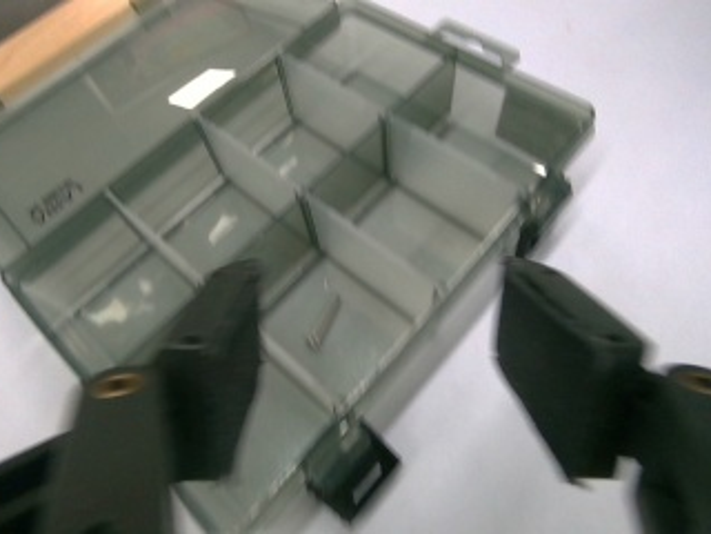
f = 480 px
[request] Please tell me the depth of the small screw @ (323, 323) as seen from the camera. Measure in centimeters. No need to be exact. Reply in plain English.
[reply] The small screw @ (323, 323) has a depth from the camera of 19 cm.
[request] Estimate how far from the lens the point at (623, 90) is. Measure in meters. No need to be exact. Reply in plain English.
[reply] In camera coordinates, the point at (623, 90) has a depth of 0.24 m.
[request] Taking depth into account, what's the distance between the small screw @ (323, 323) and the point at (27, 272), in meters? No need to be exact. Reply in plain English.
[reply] The small screw @ (323, 323) and the point at (27, 272) sit about 0.11 m from each other.
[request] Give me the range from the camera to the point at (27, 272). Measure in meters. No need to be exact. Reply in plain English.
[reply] The distance between the lens and the point at (27, 272) is 0.17 m.
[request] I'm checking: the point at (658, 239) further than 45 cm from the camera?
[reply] no
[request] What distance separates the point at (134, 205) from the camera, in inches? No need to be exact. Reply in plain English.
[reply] The point at (134, 205) appears at a camera distance of 8 in.
